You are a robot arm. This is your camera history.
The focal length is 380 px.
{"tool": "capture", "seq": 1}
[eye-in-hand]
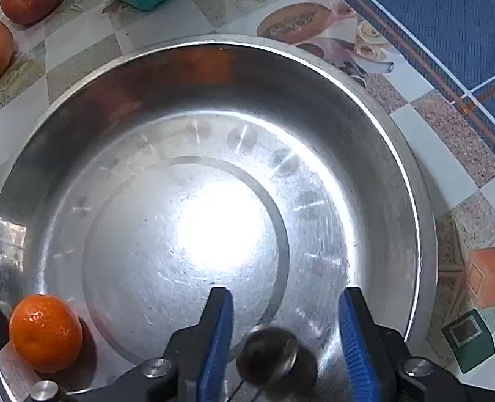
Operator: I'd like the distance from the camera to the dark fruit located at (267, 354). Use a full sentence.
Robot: Looking through the camera, the dark fruit located at (267, 354) is about 14.6 centimetres away.
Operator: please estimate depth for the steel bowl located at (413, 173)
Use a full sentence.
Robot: From where the picture was taken, the steel bowl located at (413, 173) is about 14.2 centimetres away.
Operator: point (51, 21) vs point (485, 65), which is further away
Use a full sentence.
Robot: Between point (51, 21) and point (485, 65), the greater distance from the camera belongs to point (51, 21).
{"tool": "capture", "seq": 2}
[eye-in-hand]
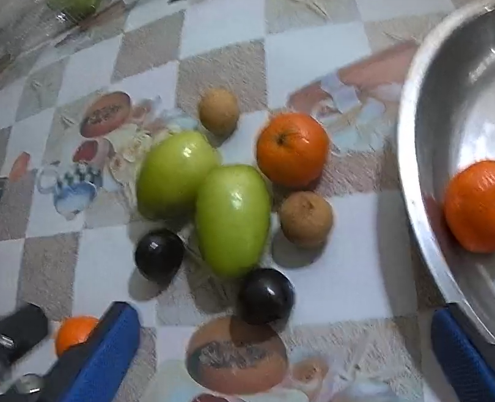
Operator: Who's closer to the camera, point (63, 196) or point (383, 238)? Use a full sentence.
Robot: Of point (63, 196) and point (383, 238), nearest the camera position is point (383, 238).
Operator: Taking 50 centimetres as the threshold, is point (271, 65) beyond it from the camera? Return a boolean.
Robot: false
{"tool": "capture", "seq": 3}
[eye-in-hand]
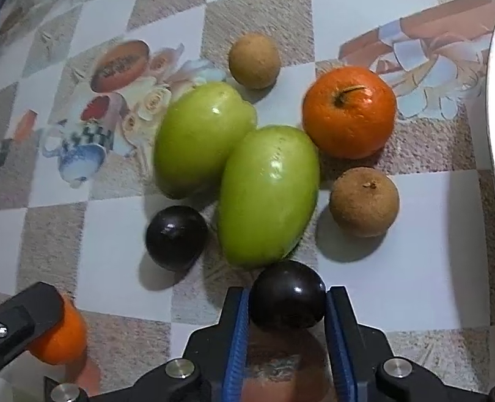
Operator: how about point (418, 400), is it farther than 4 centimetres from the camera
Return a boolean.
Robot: true
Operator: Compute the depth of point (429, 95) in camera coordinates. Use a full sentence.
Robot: Measured from the camera, point (429, 95) is 14.4 centimetres away.
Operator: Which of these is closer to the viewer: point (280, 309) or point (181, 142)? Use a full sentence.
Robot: Of point (181, 142) and point (280, 309), the one nearer the lens is point (280, 309).
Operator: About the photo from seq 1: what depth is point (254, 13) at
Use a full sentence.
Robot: Point (254, 13) lies at roughly 24.2 centimetres from the camera.
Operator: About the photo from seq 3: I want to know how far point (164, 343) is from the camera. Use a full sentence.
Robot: The camera sees point (164, 343) at a depth of 16.1 centimetres.
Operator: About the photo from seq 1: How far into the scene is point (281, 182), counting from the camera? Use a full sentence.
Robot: From where the picture was taken, point (281, 182) is about 18.8 centimetres away.
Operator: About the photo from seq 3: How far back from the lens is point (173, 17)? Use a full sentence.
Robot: Point (173, 17) appears at a camera distance of 22.3 centimetres.
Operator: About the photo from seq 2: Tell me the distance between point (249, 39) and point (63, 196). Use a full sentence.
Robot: As the crow flies, point (249, 39) to point (63, 196) is 17.7 centimetres.
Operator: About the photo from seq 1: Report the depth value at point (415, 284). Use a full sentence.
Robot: Measured from the camera, point (415, 284) is 12.7 centimetres away.
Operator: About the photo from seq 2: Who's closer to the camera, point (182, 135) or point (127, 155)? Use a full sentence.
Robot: Of point (182, 135) and point (127, 155), the camera is closer to point (182, 135).
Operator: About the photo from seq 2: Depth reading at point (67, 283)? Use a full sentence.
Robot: Point (67, 283) has a depth from the camera of 22.6 centimetres.
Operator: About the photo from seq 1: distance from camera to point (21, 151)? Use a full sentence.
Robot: Point (21, 151) is at a depth of 19.8 centimetres.
